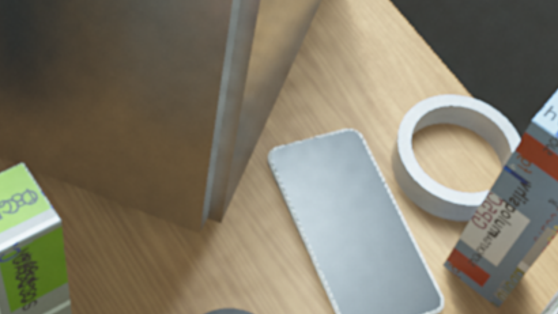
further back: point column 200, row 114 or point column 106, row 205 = point column 106, row 205
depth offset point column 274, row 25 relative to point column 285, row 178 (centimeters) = -12.5
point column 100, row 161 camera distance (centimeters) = 63.1
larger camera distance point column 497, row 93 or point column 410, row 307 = point column 497, row 93
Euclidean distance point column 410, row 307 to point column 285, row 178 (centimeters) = 12.5
